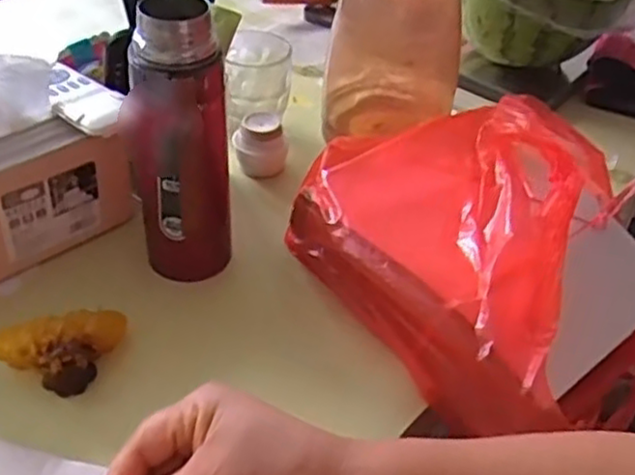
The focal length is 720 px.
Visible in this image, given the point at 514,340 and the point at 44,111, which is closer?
the point at 514,340

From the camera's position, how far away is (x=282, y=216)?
62.9 centimetres

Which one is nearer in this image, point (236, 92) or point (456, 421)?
point (456, 421)

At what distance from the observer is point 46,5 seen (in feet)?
3.33

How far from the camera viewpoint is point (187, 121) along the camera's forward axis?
1.521 feet

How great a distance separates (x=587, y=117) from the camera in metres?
0.81

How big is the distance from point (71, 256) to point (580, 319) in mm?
666

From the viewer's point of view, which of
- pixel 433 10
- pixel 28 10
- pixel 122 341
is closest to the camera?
pixel 122 341

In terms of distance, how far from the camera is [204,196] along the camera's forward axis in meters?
0.52

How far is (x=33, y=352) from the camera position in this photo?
0.47 meters

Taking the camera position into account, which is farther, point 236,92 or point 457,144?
point 236,92

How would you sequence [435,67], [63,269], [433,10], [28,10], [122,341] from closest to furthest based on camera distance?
1. [122,341]
2. [63,269]
3. [433,10]
4. [435,67]
5. [28,10]

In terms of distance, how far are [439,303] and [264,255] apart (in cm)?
17.0

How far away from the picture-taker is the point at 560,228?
459 millimetres

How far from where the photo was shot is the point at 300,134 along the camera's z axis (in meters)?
0.78

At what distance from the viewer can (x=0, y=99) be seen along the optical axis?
0.54 m

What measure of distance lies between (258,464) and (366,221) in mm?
233

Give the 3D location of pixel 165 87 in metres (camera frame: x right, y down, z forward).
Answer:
(-0.096, -0.095, 0.451)

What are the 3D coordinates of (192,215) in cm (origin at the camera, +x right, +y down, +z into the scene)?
(-9.1, -1.6, 52.4)

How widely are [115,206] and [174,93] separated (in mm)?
167

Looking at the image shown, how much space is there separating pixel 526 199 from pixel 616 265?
0.43 m

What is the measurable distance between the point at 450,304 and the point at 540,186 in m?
0.14

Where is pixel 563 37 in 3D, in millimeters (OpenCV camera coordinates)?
(256, -209, 740)
